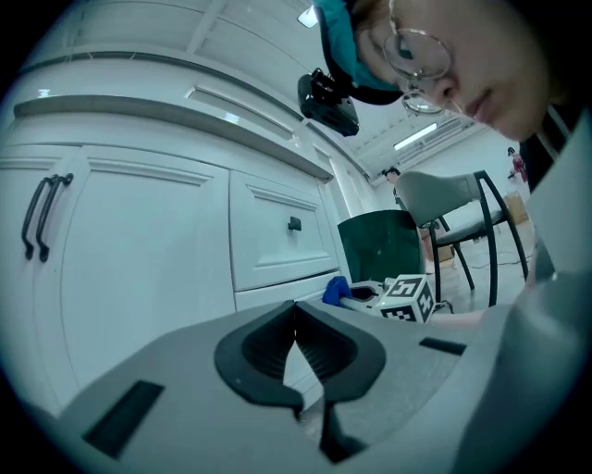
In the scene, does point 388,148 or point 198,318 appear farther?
point 388,148

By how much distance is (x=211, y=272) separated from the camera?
0.570 feet

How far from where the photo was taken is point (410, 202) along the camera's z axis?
0.626 m

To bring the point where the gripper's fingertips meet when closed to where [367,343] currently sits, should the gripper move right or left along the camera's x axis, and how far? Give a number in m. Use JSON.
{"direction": "right", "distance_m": 0.026}

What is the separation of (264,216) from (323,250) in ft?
0.598

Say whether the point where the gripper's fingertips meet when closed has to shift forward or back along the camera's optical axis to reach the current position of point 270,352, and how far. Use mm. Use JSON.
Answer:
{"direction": "back", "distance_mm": 38}

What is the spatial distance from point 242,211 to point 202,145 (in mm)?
165

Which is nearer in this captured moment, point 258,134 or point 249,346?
point 249,346

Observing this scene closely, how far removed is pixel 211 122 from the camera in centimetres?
21.5

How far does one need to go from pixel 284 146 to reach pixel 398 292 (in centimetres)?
41.1

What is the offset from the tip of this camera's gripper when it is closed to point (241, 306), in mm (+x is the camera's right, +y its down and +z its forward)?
(-83, 48, 72)

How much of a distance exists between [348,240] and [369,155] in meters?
3.591

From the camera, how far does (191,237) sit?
17.2 centimetres

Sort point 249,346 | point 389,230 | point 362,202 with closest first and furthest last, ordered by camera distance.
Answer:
1. point 249,346
2. point 389,230
3. point 362,202

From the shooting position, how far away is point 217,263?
7.23 inches

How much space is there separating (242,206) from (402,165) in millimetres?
4848

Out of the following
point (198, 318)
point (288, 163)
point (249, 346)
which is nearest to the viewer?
point (249, 346)

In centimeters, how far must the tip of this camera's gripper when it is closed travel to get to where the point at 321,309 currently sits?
2.3

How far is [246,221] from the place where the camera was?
0.778 ft

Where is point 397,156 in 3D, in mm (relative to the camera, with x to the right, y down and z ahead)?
(3079, -2390, 3274)

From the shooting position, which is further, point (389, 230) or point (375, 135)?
point (375, 135)

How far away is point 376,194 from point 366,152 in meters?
1.337

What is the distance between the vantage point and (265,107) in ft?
5.325

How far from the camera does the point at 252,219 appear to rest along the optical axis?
9.74 inches

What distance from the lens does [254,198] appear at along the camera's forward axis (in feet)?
0.884

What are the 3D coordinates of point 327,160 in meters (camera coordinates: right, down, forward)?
(0.698, -1.578, 2.635)

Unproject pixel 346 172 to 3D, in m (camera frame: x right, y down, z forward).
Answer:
(1.253, -1.541, 3.061)
